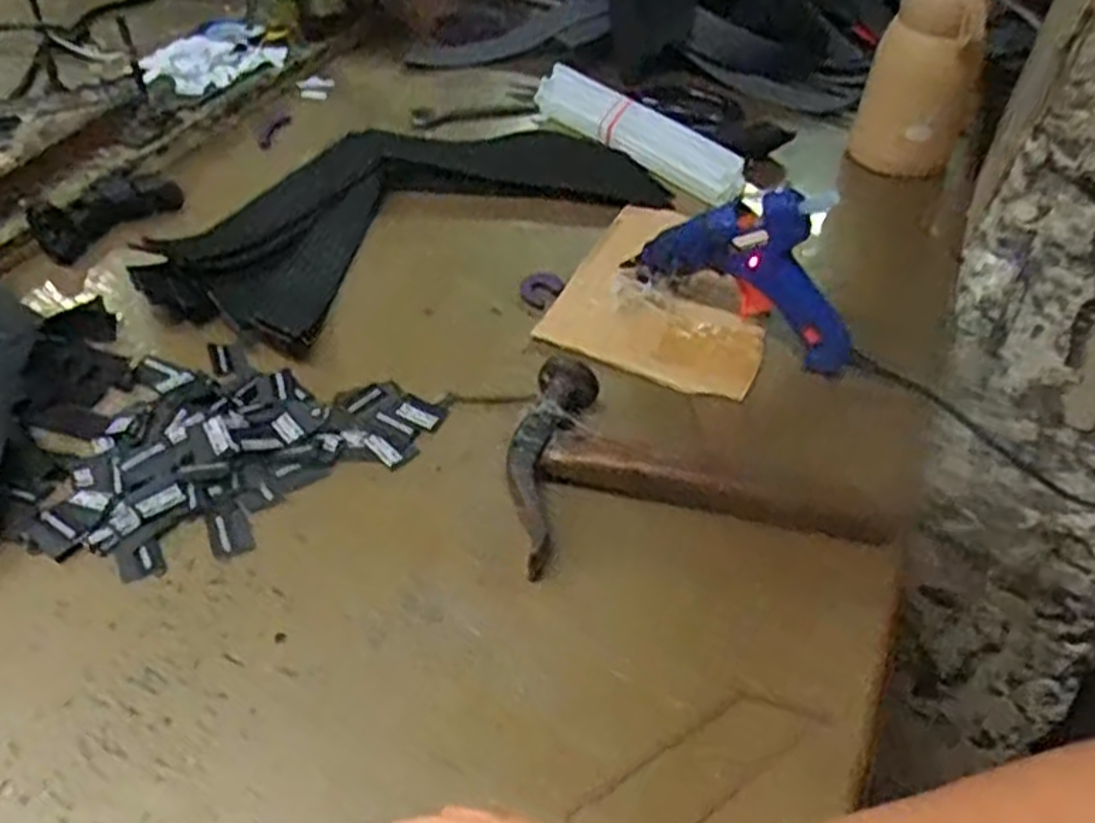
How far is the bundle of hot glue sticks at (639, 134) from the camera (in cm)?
68.8
